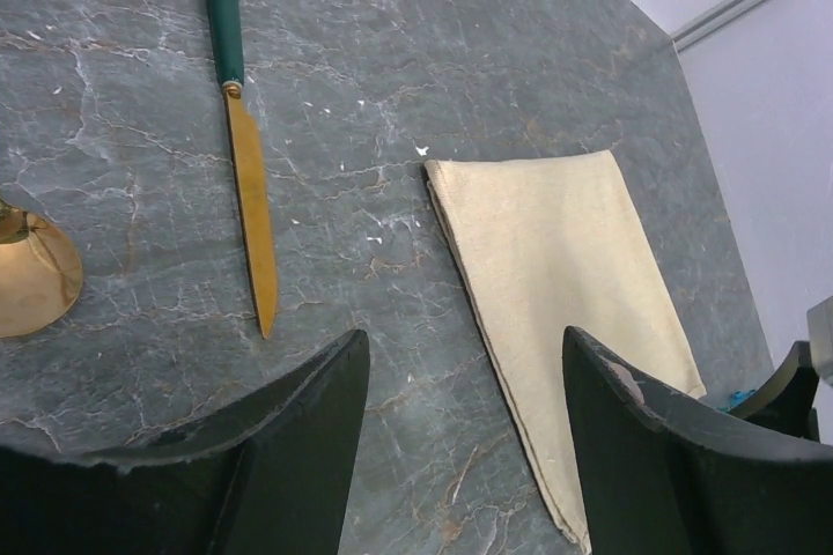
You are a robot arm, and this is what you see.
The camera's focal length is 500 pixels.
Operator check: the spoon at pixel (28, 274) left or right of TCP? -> Left, I think.
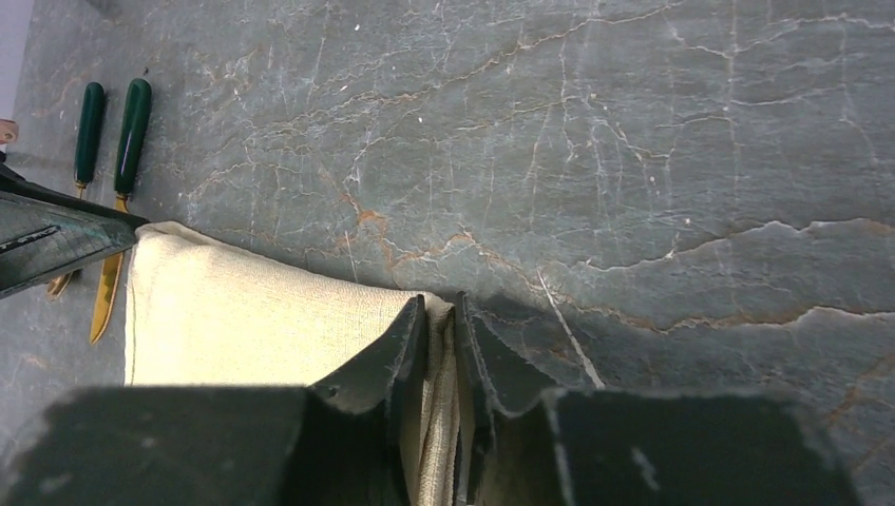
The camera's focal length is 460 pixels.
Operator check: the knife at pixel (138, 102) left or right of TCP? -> Left, I think.
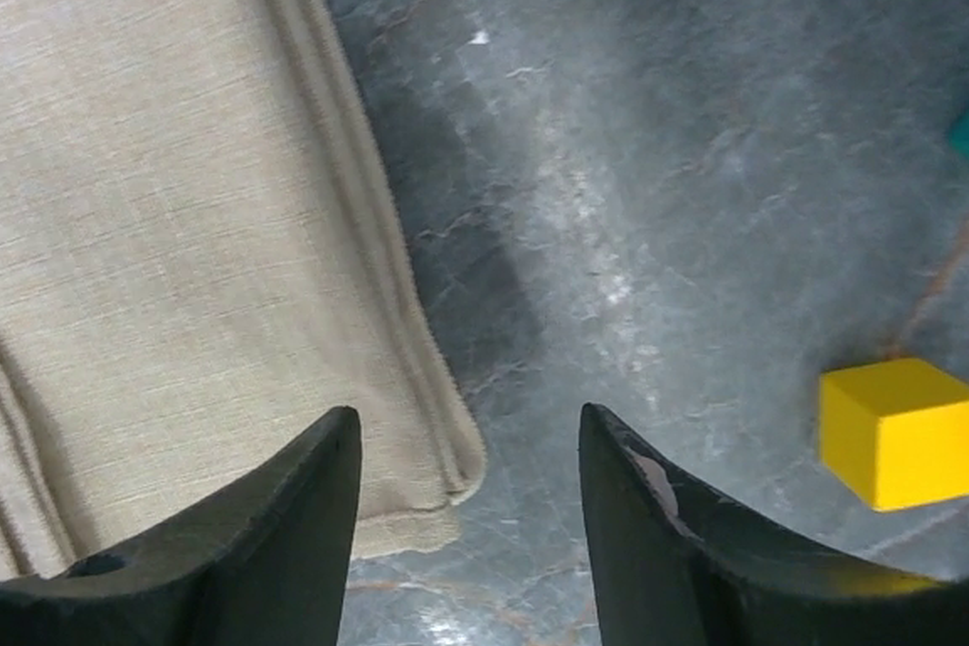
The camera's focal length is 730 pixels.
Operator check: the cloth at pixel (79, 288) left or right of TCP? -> Left, I think.
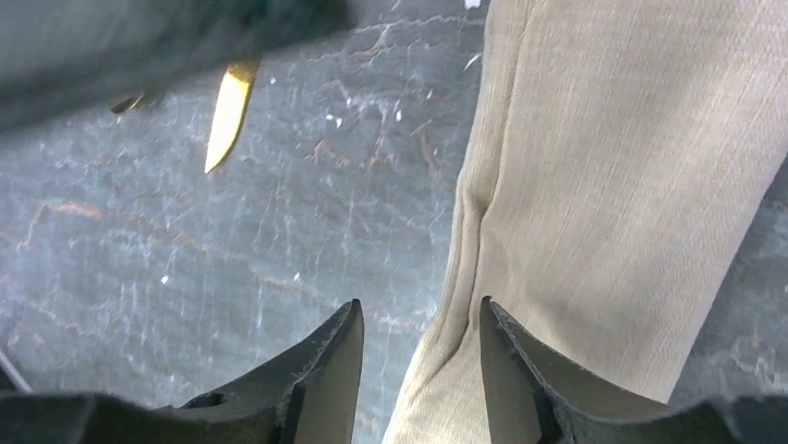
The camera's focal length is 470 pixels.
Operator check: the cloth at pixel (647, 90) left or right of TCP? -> Right, I think.
